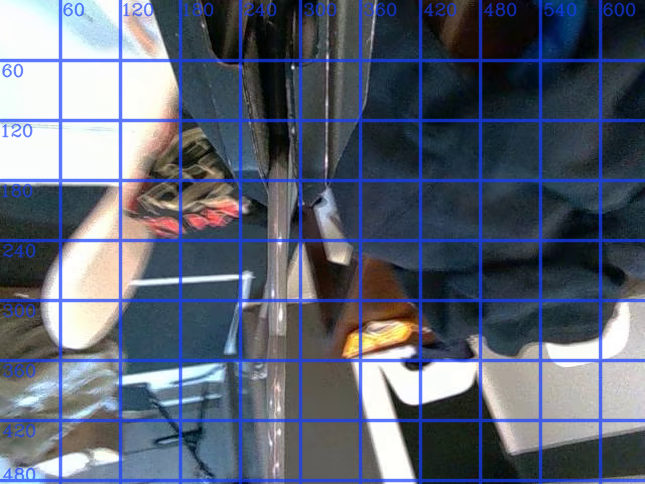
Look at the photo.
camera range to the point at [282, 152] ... 8.4 cm
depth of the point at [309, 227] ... 88.1 cm
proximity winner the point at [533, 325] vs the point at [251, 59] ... the point at [251, 59]
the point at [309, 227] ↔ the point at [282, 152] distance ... 79.8 cm
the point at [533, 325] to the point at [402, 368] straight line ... 96.6 cm
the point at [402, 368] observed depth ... 128.4 cm
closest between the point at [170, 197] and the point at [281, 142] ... the point at [281, 142]
